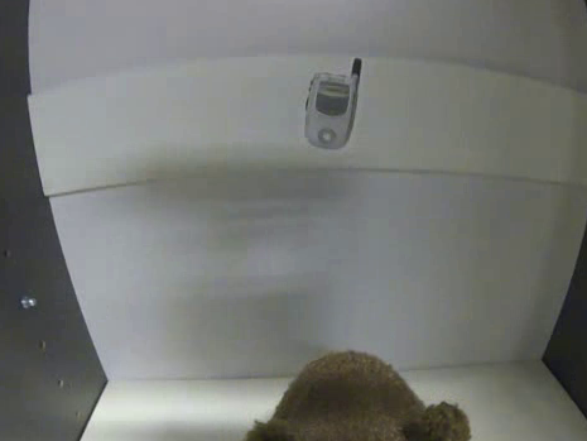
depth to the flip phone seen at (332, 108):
20.7 centimeters.
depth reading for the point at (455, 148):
21.5 centimeters.
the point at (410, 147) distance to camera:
21.4 centimeters.
